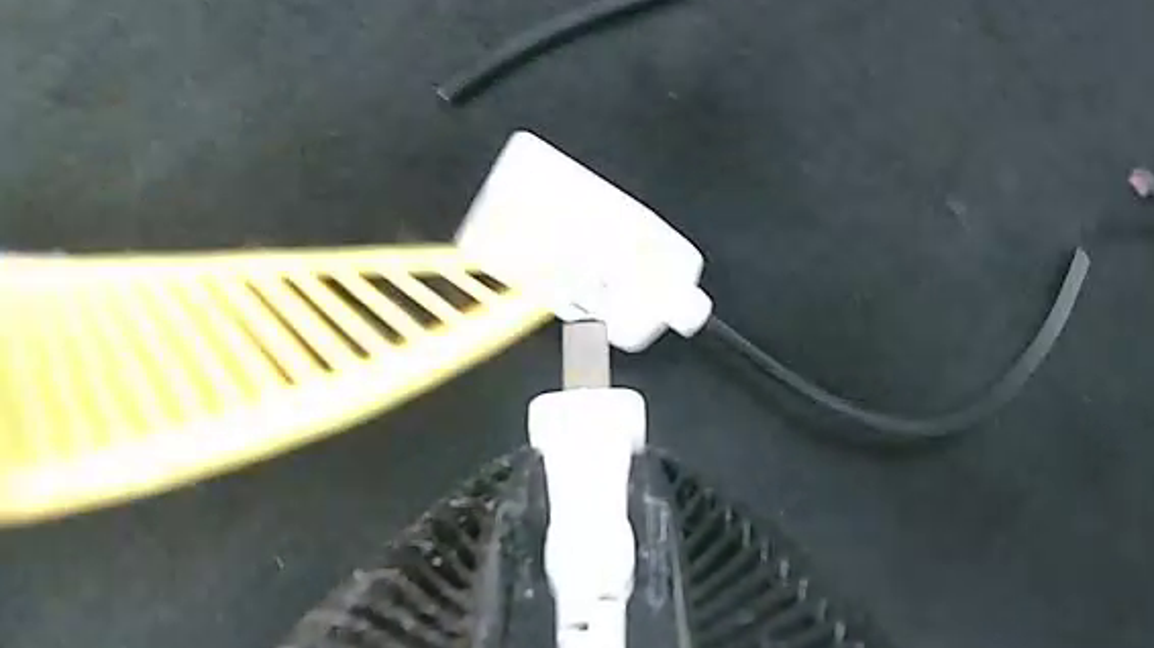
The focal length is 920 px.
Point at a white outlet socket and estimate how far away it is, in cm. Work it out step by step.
Location: (592, 257)
Edges: (483, 185), (702, 326)
Span in pixels = sqrt((702 - 483)**2 + (326 - 185)**2) = 260 px
Physical span ~ 5.9 cm
Depth = focal length * physical span / span in pixels = 920 * 5.9 / 260 = 20.9 cm
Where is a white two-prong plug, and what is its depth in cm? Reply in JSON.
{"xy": [586, 571], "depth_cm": 10.8}
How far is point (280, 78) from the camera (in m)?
0.212
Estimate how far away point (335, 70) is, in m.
0.213
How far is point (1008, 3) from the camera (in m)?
0.224
